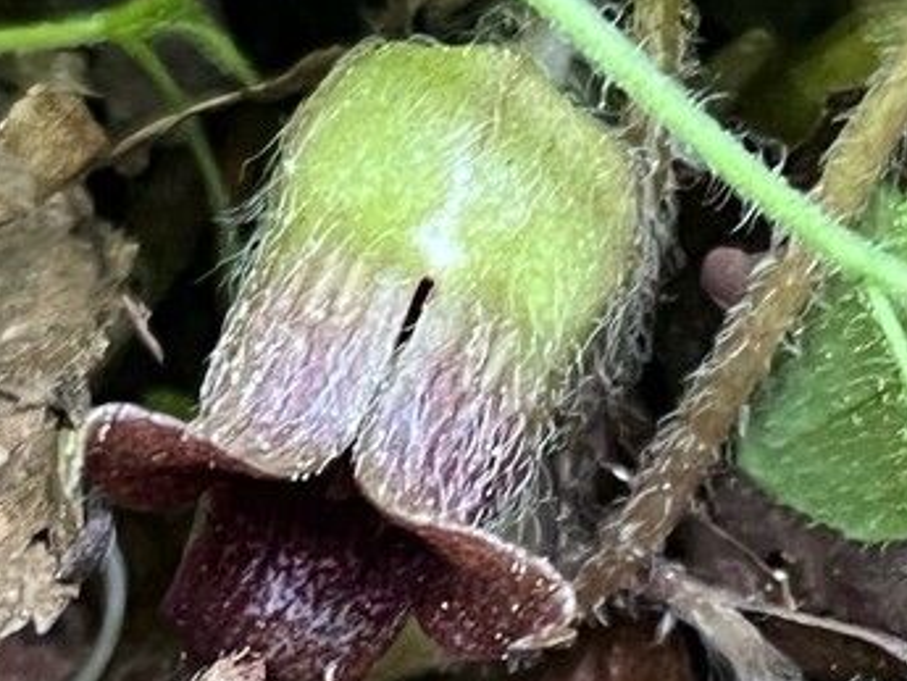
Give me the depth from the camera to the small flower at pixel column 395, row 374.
0.109 meters
